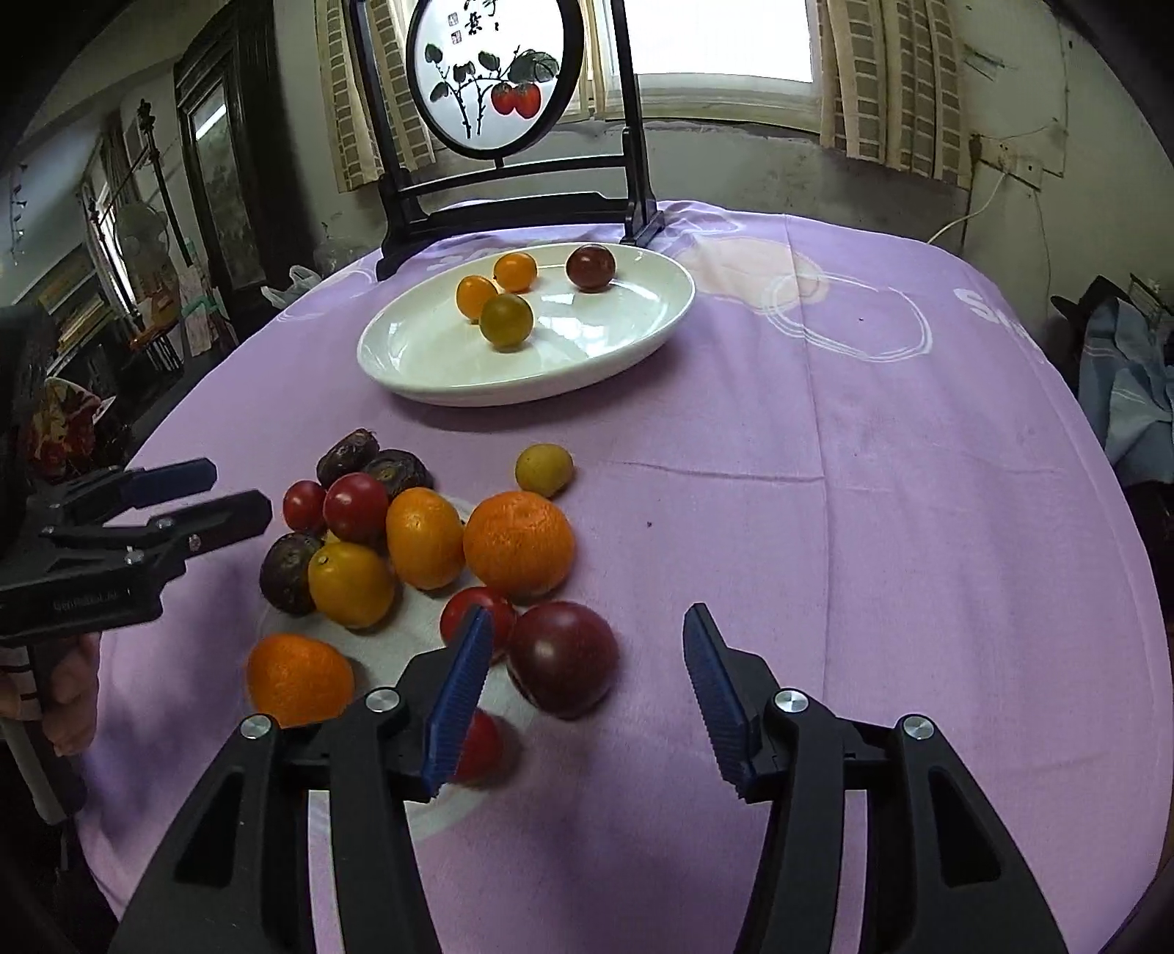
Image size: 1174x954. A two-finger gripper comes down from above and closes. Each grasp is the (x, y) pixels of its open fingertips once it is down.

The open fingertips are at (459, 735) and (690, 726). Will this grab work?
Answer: No

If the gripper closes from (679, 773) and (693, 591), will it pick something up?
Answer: No

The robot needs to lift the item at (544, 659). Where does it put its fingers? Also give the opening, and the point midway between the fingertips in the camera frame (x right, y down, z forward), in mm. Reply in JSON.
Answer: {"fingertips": [[496, 704], [642, 630]], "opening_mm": 58, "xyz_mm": [-7, 59, 151]}

